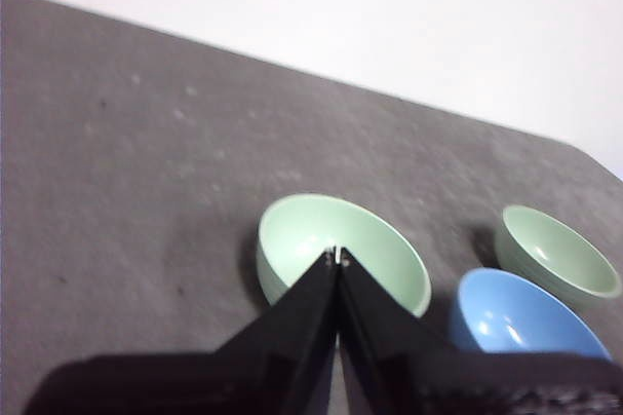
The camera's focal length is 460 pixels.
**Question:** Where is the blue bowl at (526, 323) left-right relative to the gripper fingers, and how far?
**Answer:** Around 16.8 centimetres right.

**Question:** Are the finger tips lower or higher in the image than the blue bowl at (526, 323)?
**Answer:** The finger tips are higher in the image.

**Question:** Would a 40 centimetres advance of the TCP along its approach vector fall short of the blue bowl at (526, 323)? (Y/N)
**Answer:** N.

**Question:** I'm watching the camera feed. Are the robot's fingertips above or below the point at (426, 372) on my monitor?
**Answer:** In the photo, the robot's fingertips are above the point at (426, 372).

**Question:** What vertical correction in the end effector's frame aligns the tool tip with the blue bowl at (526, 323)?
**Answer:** Move 20.1 centimetres down.

